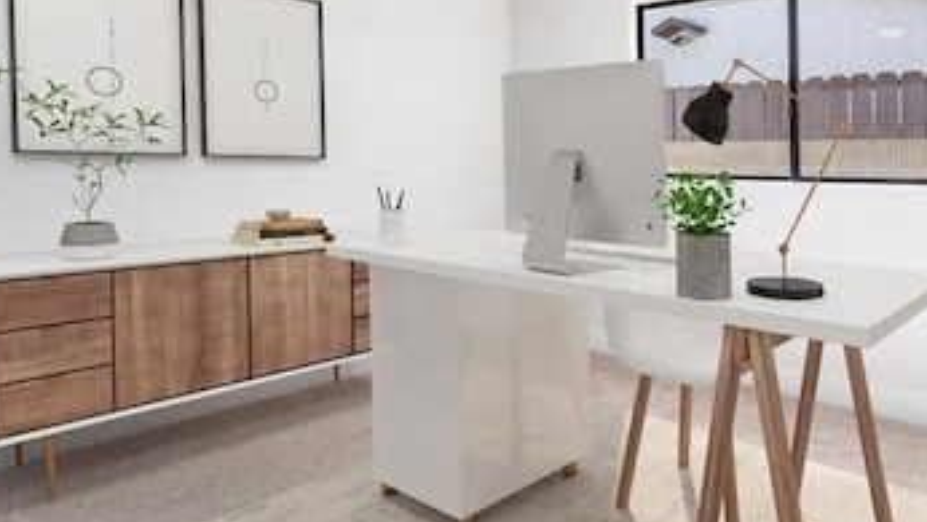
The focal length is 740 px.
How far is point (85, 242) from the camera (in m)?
2.781
